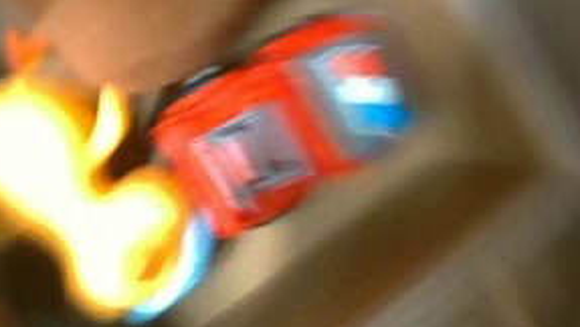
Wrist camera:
In camera coordinates, the point at <326, 200> has a depth of 30.1 cm.
From the lens, the point at <285, 265> is about 29.5 cm away.
The actual distance between the point at <285, 265> and the point at <1, 263> is close to 11.9 cm.
Subtracting the depth of the point at <91, 5> from that of the point at <1, 263> gives 7.6 cm.
